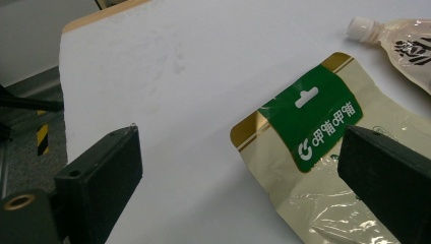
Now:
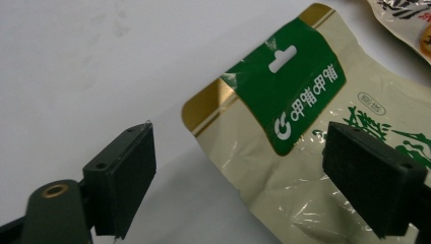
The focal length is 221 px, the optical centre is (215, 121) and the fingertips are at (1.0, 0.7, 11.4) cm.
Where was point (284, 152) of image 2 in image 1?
[305, 170]
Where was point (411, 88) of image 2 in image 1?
[423, 124]
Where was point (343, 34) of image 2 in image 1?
[360, 77]
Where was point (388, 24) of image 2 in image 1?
[404, 69]
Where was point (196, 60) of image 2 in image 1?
[238, 93]
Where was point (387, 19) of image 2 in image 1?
[403, 64]
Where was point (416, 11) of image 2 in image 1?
[429, 58]
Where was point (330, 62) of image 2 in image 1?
[348, 100]
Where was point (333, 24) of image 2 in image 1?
[352, 69]
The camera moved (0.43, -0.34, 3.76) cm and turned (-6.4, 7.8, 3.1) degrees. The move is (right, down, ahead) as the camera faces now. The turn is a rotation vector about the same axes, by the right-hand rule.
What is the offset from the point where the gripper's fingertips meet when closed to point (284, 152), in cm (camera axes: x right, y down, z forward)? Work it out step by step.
Match in image 1: (305, 170)
Lens distortion: small
Corrected for the turn = (305, 170) rotated by (6.4, -7.8, -3.1) degrees = (272, 139)
Disparity in y = 139 − 152 = -13 px
Pixels from centre = 139 − 121 = 18 px
Depth = (focal length × move down − pixels from centre × move ahead) ÷ disparity = (221 × (-0.34) − 18 × 3.76) ÷ (-13) = (-75.14 − 67.68) ÷ (-13) = -142.82 ÷ (-13) = 11.0 cm
Right of the camera = (x − centre x) × depth ÷ focal length = (284 − 215) × 11.0 ÷ 221 = 3.4 cm
Down from the camera = (y − centre y) × depth ÷ focal length = (152 − 121) × 11.0 ÷ 221 = 1.5 cm
From the fingertips = (right, down, depth) − fingertips = (3.4, 1.5, 11.0) − (1.0, 0.7, 11.4) = (2.4, 0.8, -0.4) cm
Between the fingers? maybe
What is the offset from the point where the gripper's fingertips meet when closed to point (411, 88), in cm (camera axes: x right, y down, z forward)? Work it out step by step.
Match in image 1: (423, 124)
Lens distortion: small
Corrected for the turn = (423, 124) rotated by (6.4, -7.8, -3.1) degrees = (373, 91)
Disparity in x = 373 − 411 = -38 px
Pixels from centre = 373 − 215 = 158 px
Depth = (focal length × move right − pixels from centre × move ahead) ÷ disparity = (221 × 0.43 − 158 × 3.76) ÷ (-38) = (95.03 − 594.08) ÷ (-38) = -499.05 ÷ (-38) = 13.1 cm
Right of the camera = (x − centre x) × depth ÷ focal length = (411 − 215) × 13.1 ÷ 221 = 11.6 cm
Down from the camera = (y − centre y) × depth ÷ focal length = (88 − 121) × 13.1 ÷ 221 = -2.0 cm
From the fingertips = (right, down, depth) − fingertips = (11.6, -2.0, 13.1) − (1.0, 0.7, 11.4) = (10.6, -2.7, 1.7) cm
Between the fingers? no
